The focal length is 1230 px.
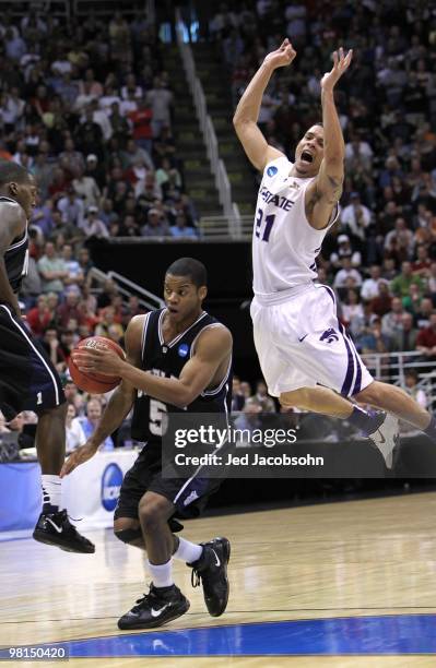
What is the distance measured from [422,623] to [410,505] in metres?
8.63

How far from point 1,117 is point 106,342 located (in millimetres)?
14749

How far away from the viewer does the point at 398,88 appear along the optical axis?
890 inches

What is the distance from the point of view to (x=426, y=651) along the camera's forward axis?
18.6ft

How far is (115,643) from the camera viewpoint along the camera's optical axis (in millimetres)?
6270

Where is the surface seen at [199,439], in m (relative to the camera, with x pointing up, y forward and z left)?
(-0.70, 8.16, 0.12)

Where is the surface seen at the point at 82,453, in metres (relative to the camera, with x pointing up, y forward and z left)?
(-0.62, 6.37, 0.70)

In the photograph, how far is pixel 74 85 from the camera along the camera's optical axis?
2117cm

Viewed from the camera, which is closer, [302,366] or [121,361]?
[121,361]

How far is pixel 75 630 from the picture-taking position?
22.1 ft

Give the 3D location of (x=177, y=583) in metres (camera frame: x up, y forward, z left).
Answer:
(-1.77, 8.70, 0.29)

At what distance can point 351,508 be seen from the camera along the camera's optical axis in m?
15.3

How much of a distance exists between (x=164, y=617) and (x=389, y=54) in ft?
59.1

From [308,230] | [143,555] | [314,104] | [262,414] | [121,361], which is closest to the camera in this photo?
[121,361]

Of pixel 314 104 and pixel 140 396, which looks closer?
pixel 140 396

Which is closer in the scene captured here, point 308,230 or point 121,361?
point 121,361

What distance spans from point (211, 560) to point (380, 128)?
16.4 metres

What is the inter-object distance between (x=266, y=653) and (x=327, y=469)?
1096cm

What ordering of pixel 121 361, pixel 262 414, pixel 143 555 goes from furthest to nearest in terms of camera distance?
pixel 262 414, pixel 143 555, pixel 121 361

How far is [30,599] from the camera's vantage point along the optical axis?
8.28 metres

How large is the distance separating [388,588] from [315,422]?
7.53m

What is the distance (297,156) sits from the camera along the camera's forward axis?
7.21m

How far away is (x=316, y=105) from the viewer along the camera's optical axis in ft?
73.3
